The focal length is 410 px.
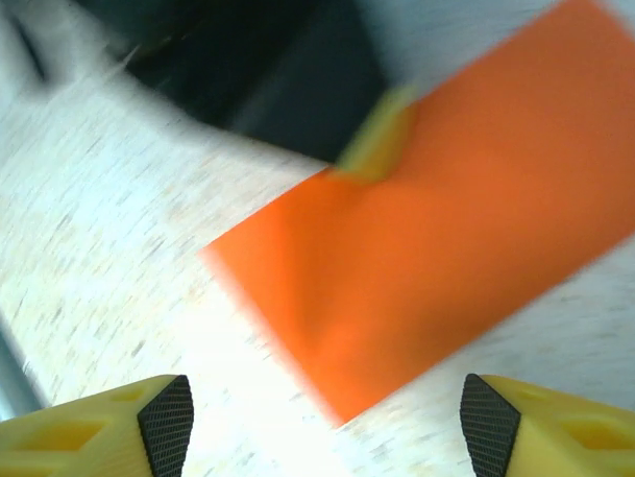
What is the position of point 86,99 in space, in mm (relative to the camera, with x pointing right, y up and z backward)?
(-155, 93, -273)

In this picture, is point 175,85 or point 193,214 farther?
point 193,214

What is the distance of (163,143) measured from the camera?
0.245 m

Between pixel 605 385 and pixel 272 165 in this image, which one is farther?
pixel 272 165

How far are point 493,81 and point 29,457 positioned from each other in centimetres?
20.5

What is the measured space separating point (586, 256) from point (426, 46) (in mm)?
126

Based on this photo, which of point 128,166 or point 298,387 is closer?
point 298,387

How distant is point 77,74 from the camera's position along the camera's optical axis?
281mm

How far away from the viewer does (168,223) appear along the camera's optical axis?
0.231m

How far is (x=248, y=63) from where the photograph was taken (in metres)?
0.110

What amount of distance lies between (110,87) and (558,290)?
285mm

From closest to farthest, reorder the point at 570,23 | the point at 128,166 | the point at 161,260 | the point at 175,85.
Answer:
the point at 175,85, the point at 570,23, the point at 161,260, the point at 128,166

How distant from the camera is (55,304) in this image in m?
0.242

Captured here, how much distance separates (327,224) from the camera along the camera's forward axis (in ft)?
0.620

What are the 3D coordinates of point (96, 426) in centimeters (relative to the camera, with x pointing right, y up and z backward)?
(-3.7, -3.2, -6.8)

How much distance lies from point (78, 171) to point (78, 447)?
0.770 ft

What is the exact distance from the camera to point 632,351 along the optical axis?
154 millimetres

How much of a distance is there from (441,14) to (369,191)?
4.12 inches

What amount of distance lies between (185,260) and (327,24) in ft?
0.499

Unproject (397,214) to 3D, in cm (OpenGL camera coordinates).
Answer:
(3.6, 1.1, -18.2)

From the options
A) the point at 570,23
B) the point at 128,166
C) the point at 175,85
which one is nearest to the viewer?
the point at 175,85

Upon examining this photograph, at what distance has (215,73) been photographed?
0.108 m

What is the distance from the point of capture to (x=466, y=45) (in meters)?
0.202
